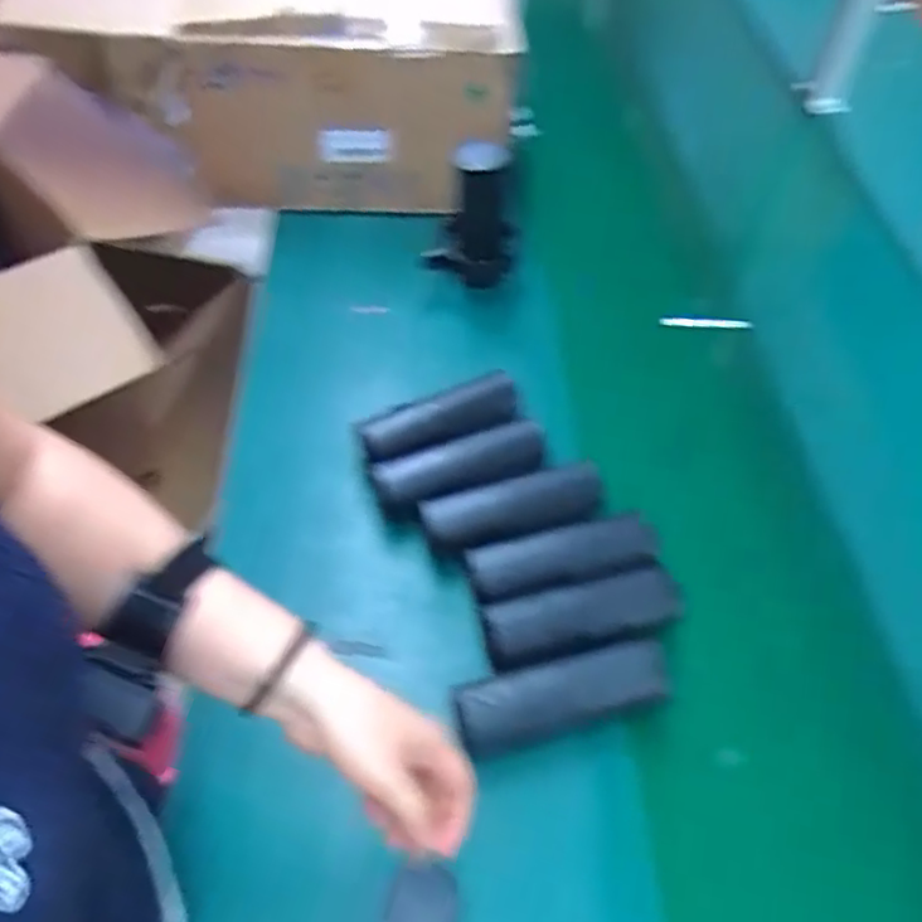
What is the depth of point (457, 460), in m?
0.728
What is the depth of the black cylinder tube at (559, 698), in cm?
61.7
